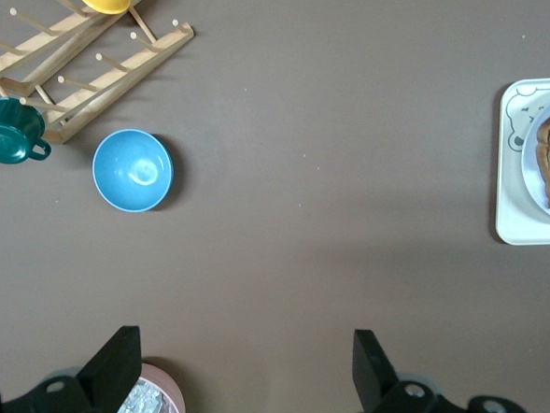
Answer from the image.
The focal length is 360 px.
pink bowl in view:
1
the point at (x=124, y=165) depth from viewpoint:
62.2 cm
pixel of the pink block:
Not visible
